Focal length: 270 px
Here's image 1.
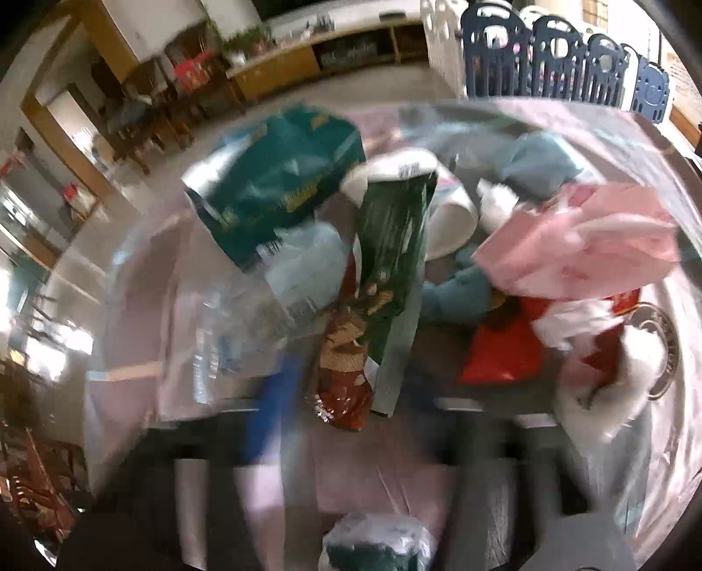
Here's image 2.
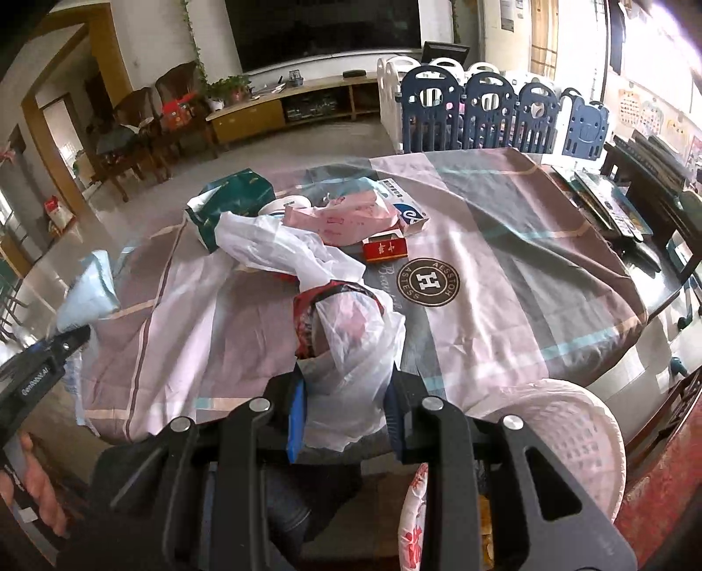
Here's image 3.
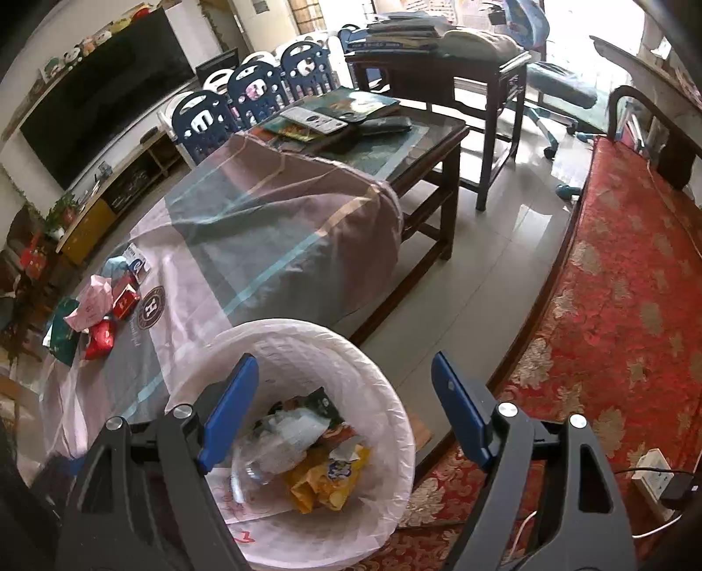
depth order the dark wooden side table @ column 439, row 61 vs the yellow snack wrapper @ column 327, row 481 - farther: The dark wooden side table.
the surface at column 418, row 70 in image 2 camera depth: 41.7 in.
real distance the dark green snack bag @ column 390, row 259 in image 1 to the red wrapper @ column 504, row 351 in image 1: 3.0 in.
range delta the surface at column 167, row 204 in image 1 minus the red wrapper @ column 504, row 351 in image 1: 8.9 in.
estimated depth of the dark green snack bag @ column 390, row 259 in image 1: 5.5 in.
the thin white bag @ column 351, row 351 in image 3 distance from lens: 9.7 in.
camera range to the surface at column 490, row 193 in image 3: 36.5 in.
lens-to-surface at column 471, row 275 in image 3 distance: 30.3 in.
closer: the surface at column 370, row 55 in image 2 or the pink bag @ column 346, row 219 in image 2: The pink bag @ column 346, row 219 in image 2.
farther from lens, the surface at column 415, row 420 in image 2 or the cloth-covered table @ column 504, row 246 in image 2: The cloth-covered table @ column 504, row 246 in image 2.
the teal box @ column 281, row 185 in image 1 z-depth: 7.8 in.
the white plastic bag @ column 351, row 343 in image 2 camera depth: 4.0 in.
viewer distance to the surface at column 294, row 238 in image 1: 7.2 in.
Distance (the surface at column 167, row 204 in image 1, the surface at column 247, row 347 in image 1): 12.7 in.
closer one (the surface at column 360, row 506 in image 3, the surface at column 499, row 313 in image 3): The surface at column 360, row 506 in image 3.
